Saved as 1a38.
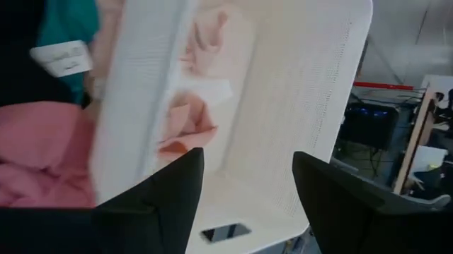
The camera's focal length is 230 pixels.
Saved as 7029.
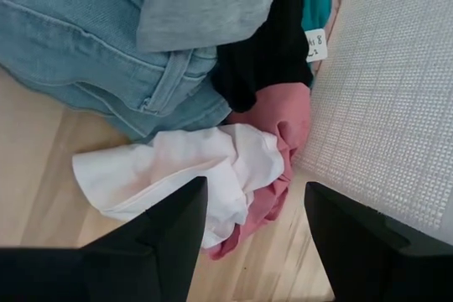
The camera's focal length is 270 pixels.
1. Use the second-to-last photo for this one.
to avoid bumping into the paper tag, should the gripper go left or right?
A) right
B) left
A) right
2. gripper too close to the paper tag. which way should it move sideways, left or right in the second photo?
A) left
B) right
A) left
